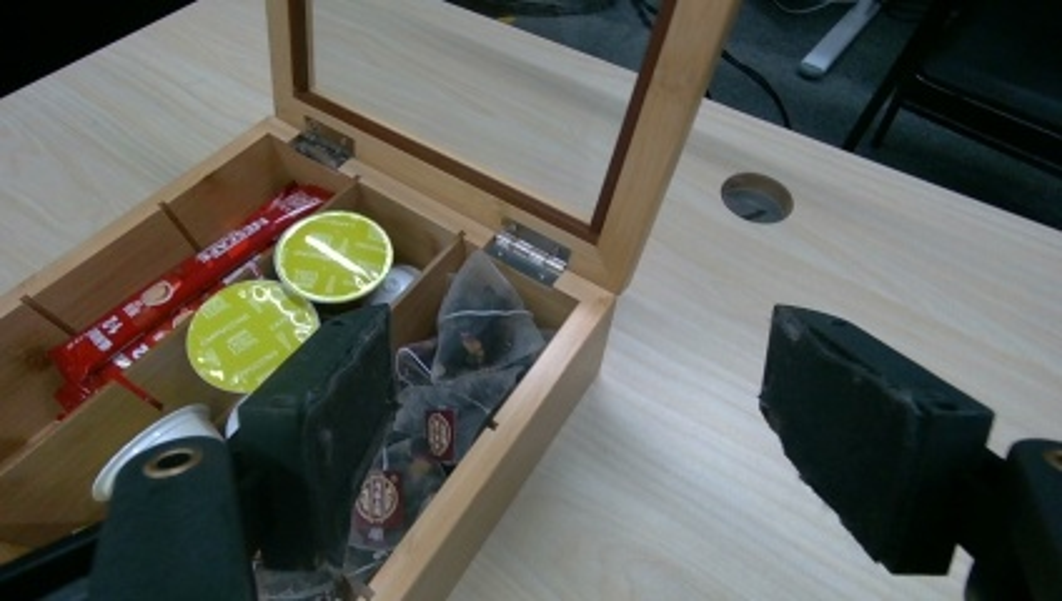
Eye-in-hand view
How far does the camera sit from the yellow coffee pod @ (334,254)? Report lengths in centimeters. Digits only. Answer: 25.7
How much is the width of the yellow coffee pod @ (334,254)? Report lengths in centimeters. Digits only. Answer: 5.3
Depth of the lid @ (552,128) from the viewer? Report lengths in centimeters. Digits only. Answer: 23.6
